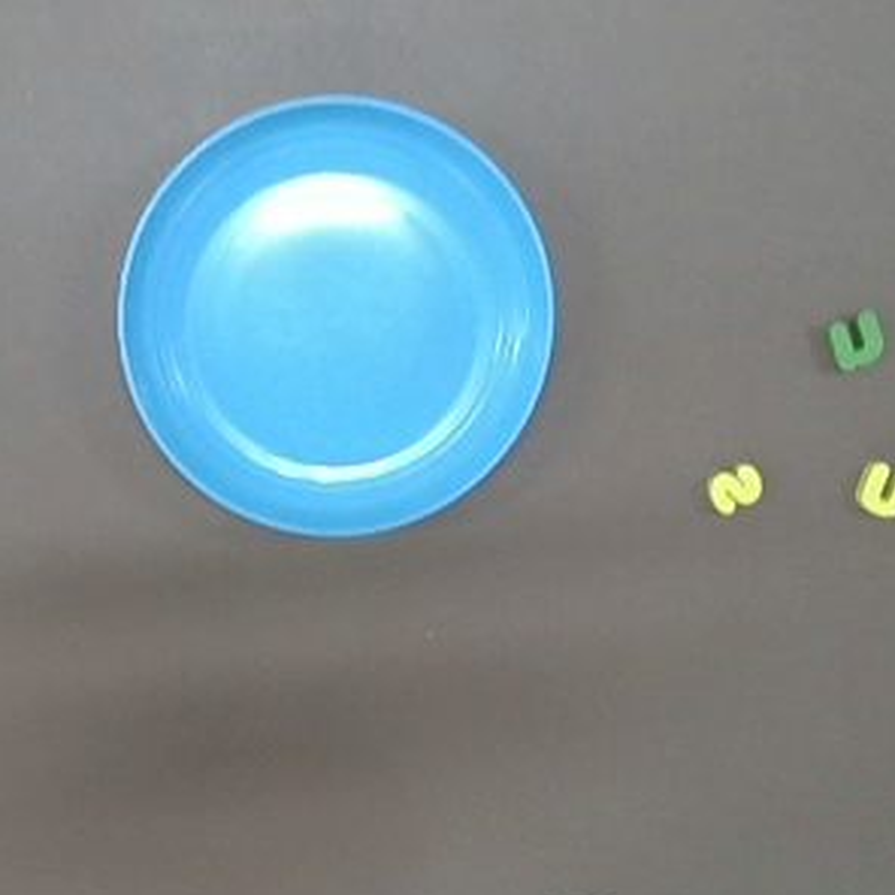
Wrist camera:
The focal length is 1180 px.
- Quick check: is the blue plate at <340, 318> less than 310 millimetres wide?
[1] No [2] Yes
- 2
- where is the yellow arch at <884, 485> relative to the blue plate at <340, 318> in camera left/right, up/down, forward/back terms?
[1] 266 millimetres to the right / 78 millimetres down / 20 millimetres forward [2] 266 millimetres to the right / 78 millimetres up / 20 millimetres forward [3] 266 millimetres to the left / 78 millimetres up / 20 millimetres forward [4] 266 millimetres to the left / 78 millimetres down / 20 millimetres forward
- 1
